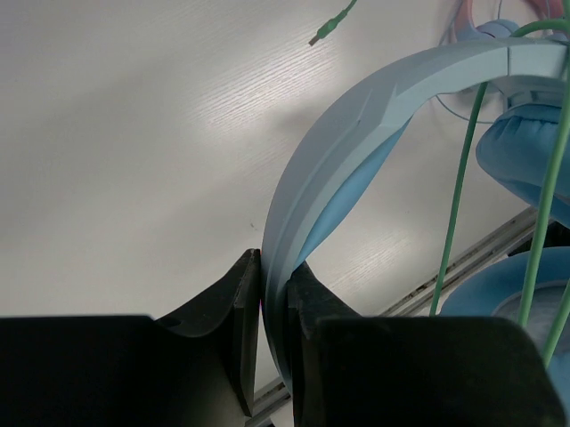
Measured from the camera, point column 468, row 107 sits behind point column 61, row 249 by 8.4cm.
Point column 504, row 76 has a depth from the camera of 10.8cm.
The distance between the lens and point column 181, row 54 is 42.3cm.
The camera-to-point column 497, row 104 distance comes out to 49.8cm.
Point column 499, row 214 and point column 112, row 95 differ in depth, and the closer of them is point column 112, row 95.
